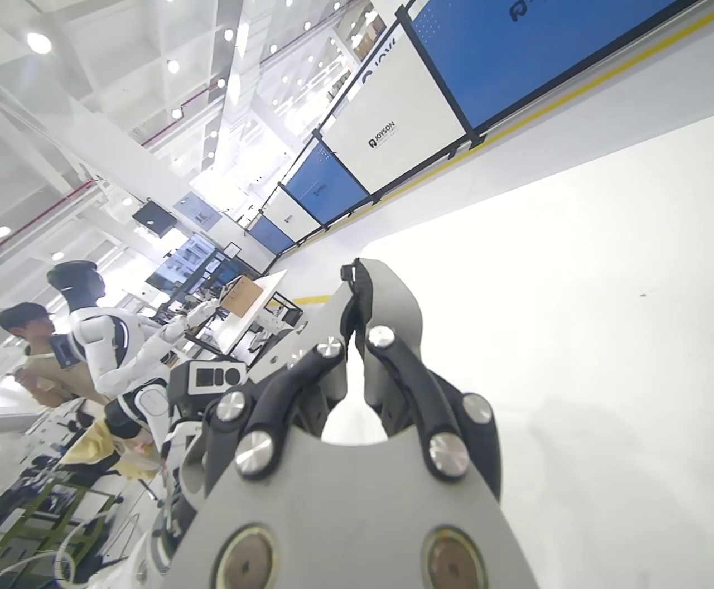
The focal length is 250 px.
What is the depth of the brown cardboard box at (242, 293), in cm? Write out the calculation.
Actual size: about 23.6 cm
Opposite edges: (229, 311), (252, 281)
Size in pixels = sqrt((252 - 229)^2 + (311 - 281)^2) = 38 px
Depth = focal length * actual size / size in pixels = 250 * 23.6 / 38 = 155.3 cm
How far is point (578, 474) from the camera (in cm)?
17.0
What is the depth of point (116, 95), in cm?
372.5
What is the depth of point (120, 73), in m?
3.529
